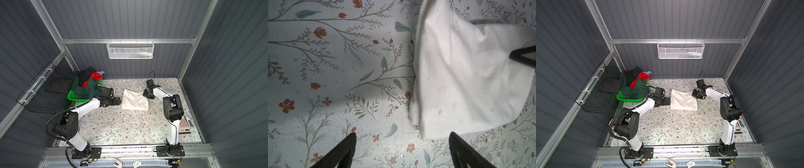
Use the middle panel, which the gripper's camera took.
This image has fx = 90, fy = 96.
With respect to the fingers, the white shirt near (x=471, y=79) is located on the right.
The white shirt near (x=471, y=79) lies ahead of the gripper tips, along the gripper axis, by 12.4 cm.
